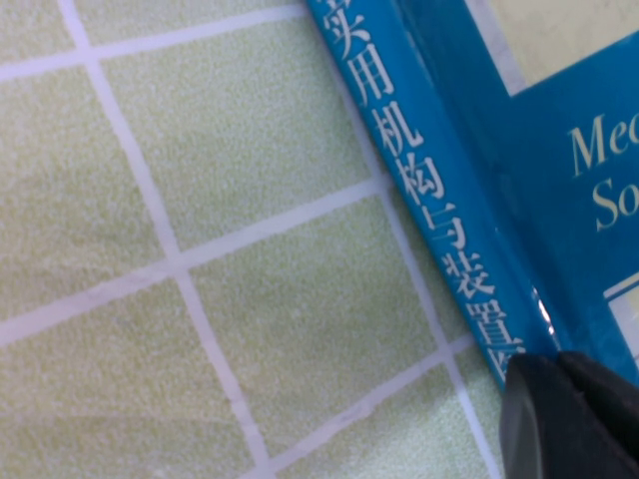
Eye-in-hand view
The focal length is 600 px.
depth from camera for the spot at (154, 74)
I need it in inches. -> The spot at (154, 74) lies at roughly 4.7 inches from the camera.
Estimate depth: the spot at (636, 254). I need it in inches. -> From where the picture was taken, the spot at (636, 254) is about 5.4 inches away.
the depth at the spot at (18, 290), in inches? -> Looking through the camera, the spot at (18, 290) is about 4.0 inches away.
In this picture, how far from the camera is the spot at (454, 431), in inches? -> From where the picture was taken, the spot at (454, 431) is about 5.4 inches away.
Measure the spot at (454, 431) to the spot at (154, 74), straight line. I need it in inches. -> Measured in 3D, the distance from the spot at (454, 431) to the spot at (154, 74) is 4.0 inches.
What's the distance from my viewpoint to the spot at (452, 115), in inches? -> From the viewpoint of this photo, the spot at (452, 115) is 5.0 inches away.
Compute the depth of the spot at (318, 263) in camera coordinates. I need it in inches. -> Seen from the camera, the spot at (318, 263) lies at a depth of 5.1 inches.
